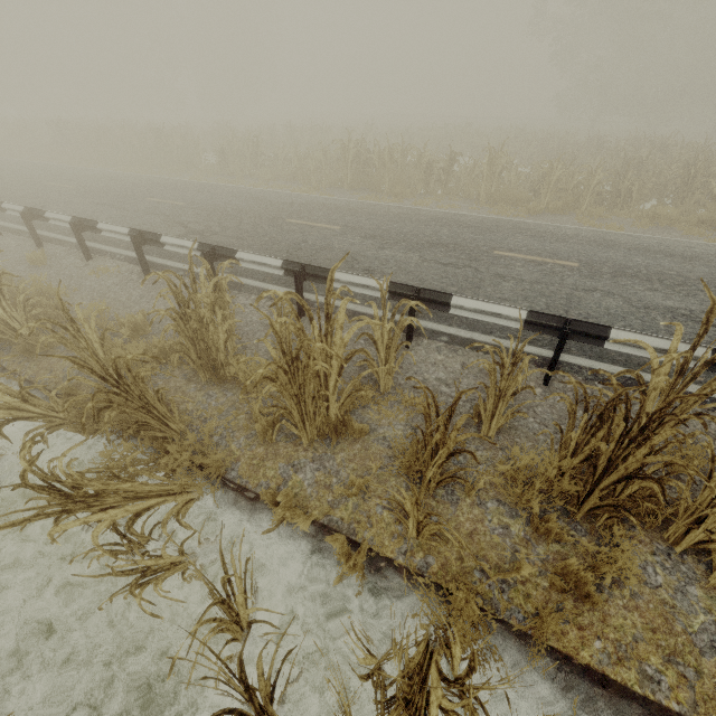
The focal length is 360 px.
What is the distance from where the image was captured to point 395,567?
3.27 m

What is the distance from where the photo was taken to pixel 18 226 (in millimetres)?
10242

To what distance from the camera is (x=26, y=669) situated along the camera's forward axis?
3.12 meters

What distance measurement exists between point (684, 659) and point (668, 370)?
2.19 m

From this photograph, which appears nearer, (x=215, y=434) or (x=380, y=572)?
(x=380, y=572)

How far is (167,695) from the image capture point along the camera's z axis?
118 inches

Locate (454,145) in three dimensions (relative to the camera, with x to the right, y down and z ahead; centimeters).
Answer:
(649, -1422, 2402)

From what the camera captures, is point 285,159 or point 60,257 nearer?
point 60,257

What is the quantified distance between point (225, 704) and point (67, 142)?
105 feet

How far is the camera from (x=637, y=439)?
2.68 metres

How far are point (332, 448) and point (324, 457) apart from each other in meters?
0.15

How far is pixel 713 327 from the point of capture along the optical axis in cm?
575

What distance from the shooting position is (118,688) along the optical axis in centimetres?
302

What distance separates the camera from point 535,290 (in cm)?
680

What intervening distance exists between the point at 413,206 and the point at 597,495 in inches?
465

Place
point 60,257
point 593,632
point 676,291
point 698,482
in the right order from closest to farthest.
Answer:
point 593,632
point 698,482
point 676,291
point 60,257

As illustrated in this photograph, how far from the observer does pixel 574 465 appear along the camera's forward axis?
3.27m

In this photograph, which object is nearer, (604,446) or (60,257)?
(604,446)

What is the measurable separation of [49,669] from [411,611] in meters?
3.19

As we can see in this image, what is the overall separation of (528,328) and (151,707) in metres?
5.56

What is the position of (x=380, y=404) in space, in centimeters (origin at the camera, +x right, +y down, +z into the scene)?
(30, 60, 466)

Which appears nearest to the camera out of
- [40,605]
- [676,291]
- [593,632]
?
[593,632]
